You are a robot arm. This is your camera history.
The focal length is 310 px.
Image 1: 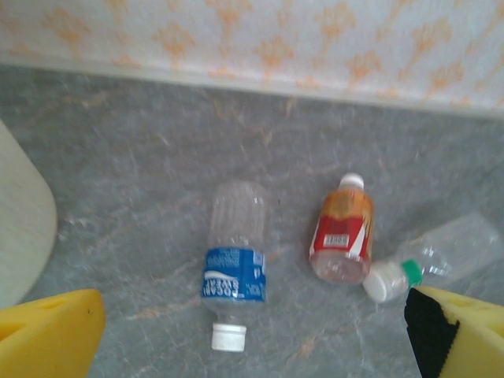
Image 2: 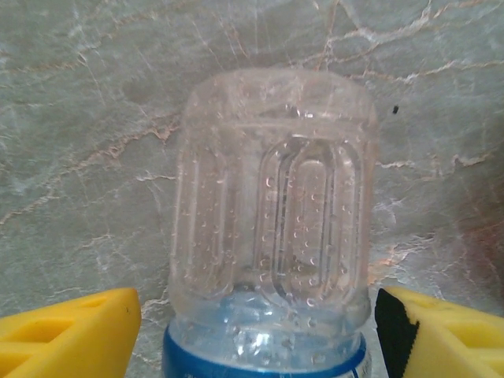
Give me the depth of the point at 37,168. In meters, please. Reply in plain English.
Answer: Seen from the camera, the point at 37,168 lies at a depth of 0.14 m.
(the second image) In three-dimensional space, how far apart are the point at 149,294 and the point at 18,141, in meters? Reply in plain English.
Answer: The distance from the point at 149,294 to the point at 18,141 is 0.09 m.
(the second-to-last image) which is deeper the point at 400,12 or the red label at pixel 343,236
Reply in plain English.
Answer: Of the point at 400,12 and the red label at pixel 343,236, the more distant from the viewpoint is the point at 400,12.
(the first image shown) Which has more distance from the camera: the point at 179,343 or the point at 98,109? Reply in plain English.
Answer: When the point at 98,109 and the point at 179,343 are compared by camera distance, the farther is the point at 98,109.
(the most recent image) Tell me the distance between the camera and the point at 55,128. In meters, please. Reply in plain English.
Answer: The depth at the point at 55,128 is 0.14 m.
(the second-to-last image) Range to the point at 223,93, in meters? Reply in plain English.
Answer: The z-distance from the camera to the point at 223,93 is 0.45 m.
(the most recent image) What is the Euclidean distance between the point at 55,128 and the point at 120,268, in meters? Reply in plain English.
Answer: Straight-line distance, the point at 55,128 to the point at 120,268: 0.07 m.
